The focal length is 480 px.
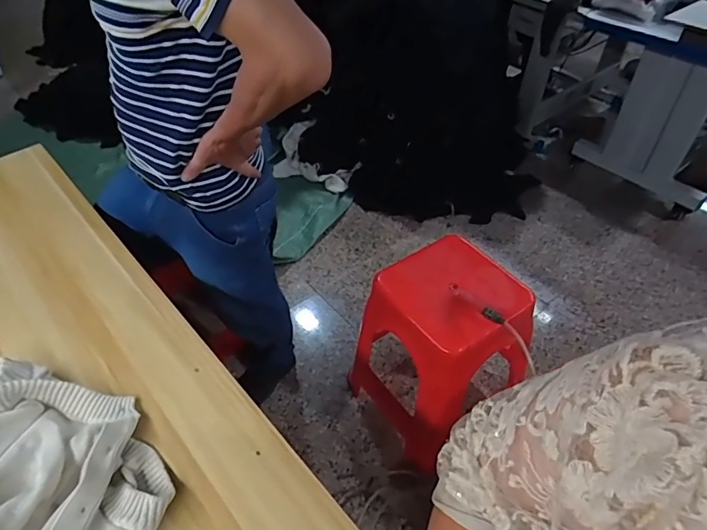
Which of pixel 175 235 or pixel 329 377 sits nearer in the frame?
pixel 175 235

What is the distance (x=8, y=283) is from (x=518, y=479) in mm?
955

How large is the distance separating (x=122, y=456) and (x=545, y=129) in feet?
8.208

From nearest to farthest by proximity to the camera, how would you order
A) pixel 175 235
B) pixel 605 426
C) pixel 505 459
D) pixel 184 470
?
1. pixel 605 426
2. pixel 505 459
3. pixel 184 470
4. pixel 175 235

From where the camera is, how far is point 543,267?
6.167ft

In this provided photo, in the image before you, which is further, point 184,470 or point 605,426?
point 184,470

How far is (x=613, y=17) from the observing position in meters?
1.856

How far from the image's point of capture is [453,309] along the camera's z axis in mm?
1117

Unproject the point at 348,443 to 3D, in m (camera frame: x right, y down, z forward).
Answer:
(-0.013, 0.525, 1.394)

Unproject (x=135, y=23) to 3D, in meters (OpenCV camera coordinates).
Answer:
(-0.314, -0.349, 0.686)

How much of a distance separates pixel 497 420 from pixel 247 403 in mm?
468

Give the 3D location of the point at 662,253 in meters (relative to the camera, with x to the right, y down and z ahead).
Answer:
(1.264, -0.045, 1.941)

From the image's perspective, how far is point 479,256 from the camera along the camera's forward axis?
1247 mm

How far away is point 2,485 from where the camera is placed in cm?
56.1

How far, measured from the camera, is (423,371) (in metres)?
1.165

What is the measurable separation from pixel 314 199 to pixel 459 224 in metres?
0.665

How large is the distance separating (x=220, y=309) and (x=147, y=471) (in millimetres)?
570

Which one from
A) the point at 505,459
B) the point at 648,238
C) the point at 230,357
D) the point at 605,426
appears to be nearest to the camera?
the point at 605,426

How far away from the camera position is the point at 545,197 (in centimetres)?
217.7

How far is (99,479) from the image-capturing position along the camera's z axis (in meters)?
0.591

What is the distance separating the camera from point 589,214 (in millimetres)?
2103

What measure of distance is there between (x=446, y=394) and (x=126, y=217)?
862 mm
